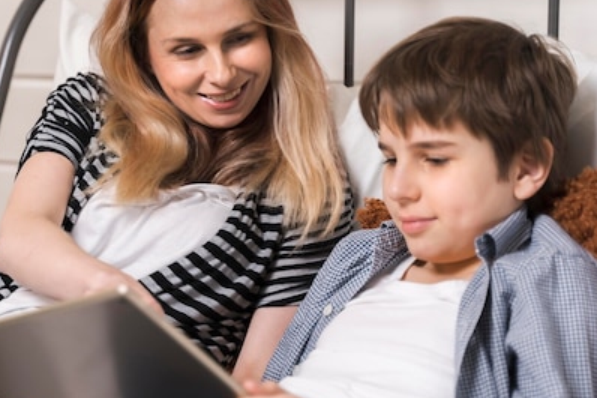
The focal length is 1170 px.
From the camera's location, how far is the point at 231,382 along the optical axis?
84 cm

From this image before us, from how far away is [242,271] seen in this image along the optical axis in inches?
54.5

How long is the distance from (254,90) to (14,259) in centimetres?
36

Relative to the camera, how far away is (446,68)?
1116mm

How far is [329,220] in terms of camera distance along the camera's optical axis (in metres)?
1.39

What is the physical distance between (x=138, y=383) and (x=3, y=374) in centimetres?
15

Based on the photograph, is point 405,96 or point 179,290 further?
point 179,290

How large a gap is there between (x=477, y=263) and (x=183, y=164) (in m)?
0.44

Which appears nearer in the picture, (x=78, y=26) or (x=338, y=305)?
(x=338, y=305)

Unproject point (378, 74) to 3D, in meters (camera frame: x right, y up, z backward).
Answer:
(0.08, 0.12, -1.17)

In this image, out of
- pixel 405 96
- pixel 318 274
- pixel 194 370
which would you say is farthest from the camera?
pixel 318 274

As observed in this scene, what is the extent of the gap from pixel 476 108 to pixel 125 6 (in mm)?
557

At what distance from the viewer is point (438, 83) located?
1.11 meters

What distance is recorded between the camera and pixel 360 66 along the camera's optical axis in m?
1.83

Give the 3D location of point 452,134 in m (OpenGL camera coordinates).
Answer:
(0.14, 0.06, -1.10)

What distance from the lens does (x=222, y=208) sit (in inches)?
55.6

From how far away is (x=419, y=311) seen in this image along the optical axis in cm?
116

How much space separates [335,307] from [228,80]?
1.05ft

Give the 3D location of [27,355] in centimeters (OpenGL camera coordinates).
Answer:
(-22, -13, -93)

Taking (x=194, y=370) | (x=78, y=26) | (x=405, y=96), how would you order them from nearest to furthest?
1. (x=194, y=370)
2. (x=405, y=96)
3. (x=78, y=26)

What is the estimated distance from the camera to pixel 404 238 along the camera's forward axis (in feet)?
4.05

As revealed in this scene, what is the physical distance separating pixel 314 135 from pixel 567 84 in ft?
1.16

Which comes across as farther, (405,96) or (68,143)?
(68,143)
